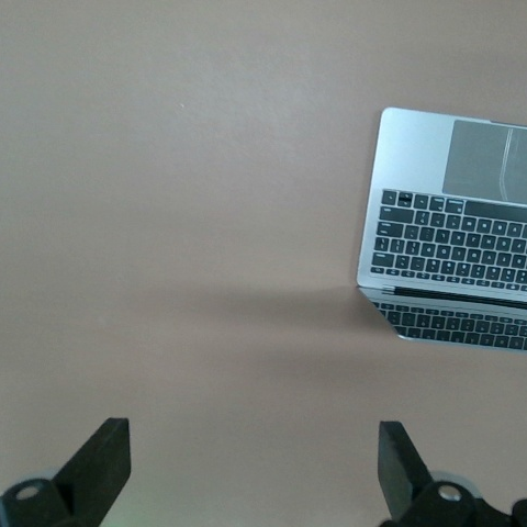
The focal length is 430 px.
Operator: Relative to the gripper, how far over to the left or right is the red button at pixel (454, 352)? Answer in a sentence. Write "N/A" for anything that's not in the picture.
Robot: N/A
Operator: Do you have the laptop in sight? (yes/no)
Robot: yes
